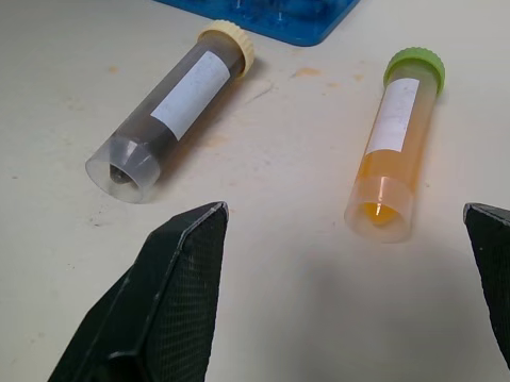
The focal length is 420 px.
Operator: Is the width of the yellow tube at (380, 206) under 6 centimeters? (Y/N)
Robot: Y
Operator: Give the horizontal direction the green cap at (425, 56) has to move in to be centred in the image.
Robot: left
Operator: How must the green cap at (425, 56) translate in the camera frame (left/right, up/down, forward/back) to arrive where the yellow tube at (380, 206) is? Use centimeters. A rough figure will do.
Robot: left: 4, down: 9 and back: 5
